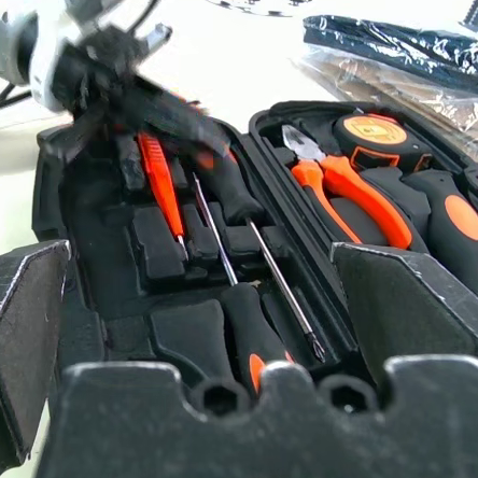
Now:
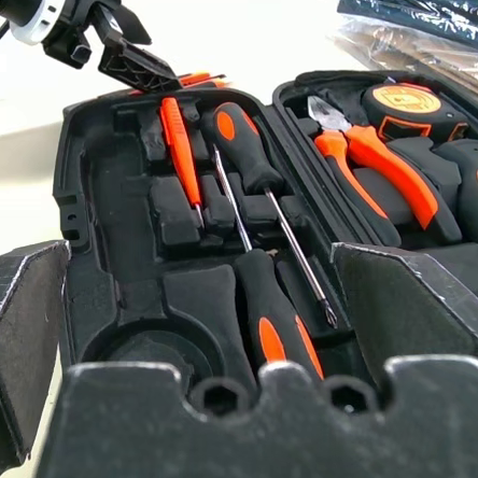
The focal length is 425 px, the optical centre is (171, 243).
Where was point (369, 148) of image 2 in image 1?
[344, 177]
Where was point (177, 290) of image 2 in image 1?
[165, 326]
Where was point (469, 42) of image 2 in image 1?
[427, 76]
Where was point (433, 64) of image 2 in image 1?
[395, 95]
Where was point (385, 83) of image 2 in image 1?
[355, 114]
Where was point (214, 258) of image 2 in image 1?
[198, 291]
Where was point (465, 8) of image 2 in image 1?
[422, 44]
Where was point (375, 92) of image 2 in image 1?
[345, 122]
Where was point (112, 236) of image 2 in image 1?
[93, 269]
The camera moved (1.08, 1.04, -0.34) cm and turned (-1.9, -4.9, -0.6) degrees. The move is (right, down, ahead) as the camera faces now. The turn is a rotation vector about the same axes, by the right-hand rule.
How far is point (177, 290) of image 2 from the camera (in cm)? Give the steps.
In image 1: (165, 326)
Lens distortion: small
With the camera's turn undone = (165, 326) rotated by (1.9, 4.9, 0.6) degrees = (201, 312)
Parallax in x = 201 - 177 = 24 px
Pixels from centre = 201 - 171 = 30 px
Depth = (focal length * move right - pixels from centre * move ahead) / parallax = (425 * 1.08 - 30 * (-0.34)) / 24 = (459 - (-10.2)) / 24 = 469.2 / 24 = 19.6 cm
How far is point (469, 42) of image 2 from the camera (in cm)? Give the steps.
In image 1: (427, 76)
Lens distortion: too large to triangulate
Depth by eye: about 35.8 cm
